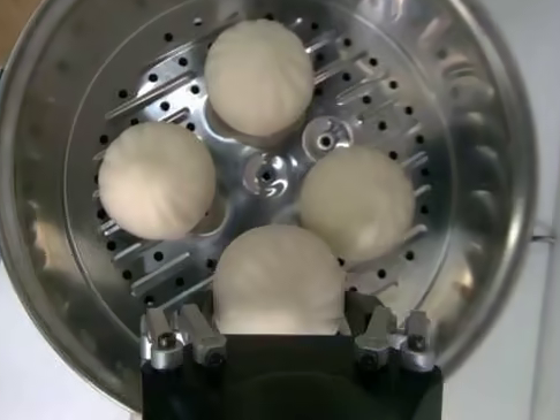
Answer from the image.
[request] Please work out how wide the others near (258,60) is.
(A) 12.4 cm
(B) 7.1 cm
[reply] B
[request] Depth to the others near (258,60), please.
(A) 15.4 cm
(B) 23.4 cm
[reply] B
